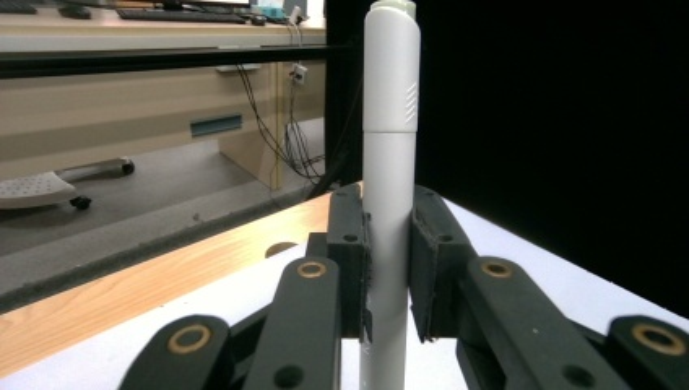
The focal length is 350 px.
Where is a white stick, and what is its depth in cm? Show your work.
Pixel: (390, 28)
Opposite edges: (364, 194), (411, 195)
Size in pixels = sqrt((411 - 364)^2 + (195 - 194)^2) = 47 px
Physical size ≈ 1.2 cm
Depth = focal length * physical size / size in pixels = 350 * 1.2 / 47 = 8.9 cm
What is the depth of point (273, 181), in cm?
172.1
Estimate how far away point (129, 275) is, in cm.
37.5
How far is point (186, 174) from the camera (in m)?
1.797
